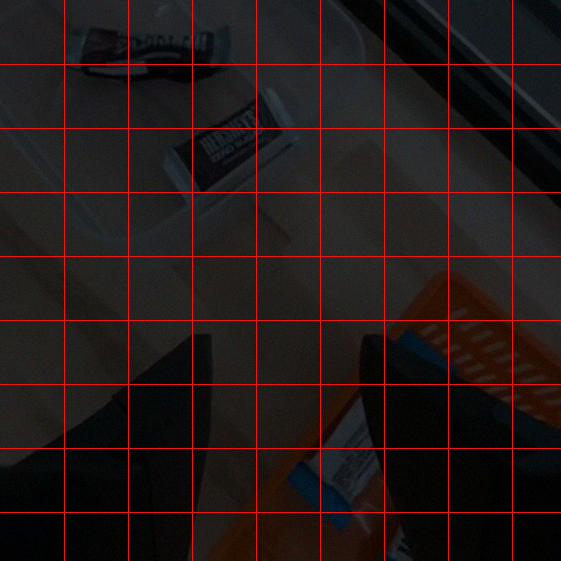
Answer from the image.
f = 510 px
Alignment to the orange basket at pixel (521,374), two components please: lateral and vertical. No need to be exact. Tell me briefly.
0.11 m to the right and 0.06 m down, then it's aligned.
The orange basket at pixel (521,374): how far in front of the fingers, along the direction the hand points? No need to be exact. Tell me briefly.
I'd say 0.10 m.
